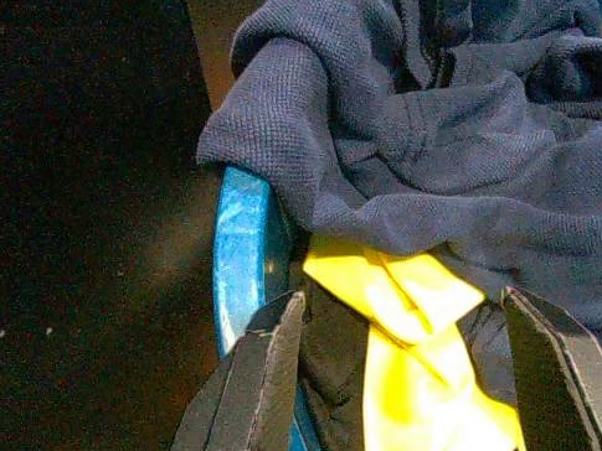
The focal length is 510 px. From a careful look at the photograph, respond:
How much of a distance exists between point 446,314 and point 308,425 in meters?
0.059

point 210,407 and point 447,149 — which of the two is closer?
point 210,407

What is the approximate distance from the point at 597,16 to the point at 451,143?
3.86 inches

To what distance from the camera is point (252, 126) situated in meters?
0.127

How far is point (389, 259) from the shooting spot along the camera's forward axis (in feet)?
0.585

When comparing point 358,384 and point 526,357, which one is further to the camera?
point 358,384

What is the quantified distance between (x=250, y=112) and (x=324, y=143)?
0.033m

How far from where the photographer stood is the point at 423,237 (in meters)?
0.164

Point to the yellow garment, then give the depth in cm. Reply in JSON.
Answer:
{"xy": [418, 382], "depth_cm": 17.0}

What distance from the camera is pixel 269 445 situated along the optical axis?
0.076 m

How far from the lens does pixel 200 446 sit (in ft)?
0.225

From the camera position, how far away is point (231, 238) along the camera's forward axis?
0.404ft

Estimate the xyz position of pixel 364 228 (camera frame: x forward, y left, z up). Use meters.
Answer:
(0.155, -0.019, -0.001)

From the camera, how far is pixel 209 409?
0.073m

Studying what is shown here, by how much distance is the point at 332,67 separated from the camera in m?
0.144

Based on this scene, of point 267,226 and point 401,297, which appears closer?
point 267,226

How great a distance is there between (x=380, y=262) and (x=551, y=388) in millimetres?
103

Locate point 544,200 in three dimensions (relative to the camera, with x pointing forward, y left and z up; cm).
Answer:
(17.1, -8.4, 0.9)
